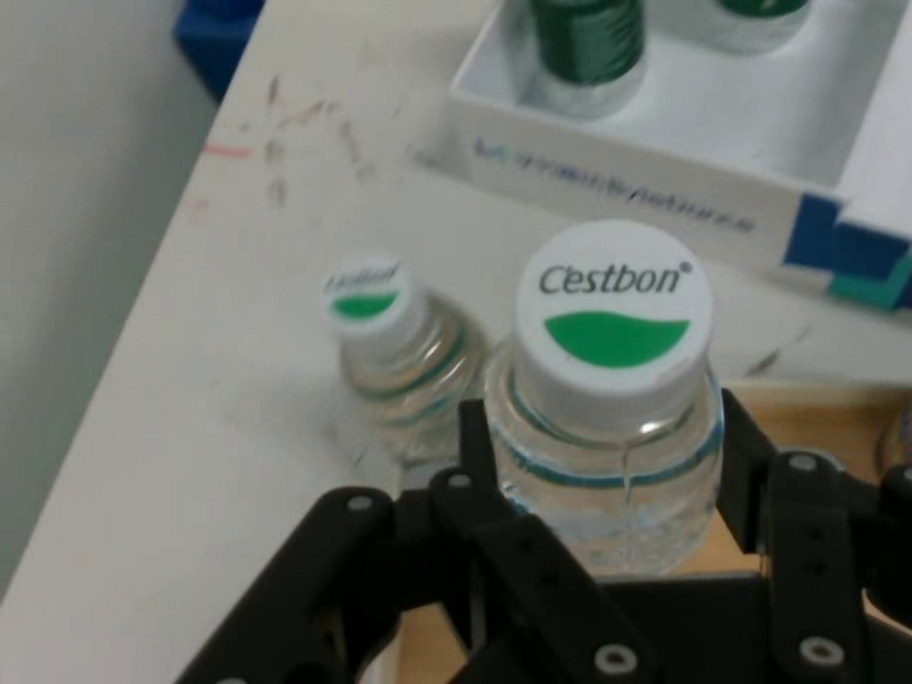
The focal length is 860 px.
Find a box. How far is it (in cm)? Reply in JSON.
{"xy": [771, 157], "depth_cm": 47.2}
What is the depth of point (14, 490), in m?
0.634
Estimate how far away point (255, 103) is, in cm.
56.3
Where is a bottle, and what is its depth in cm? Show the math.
Pixel: (590, 39)
Endpoints: (542, 59), (643, 59)
Apparent size = 643 - 542 = 101 px
Real size: about 5.6 cm
Depth = focal length * real size / apparent size = 860 * 5.6 / 101 = 47.7 cm
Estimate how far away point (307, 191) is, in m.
0.525
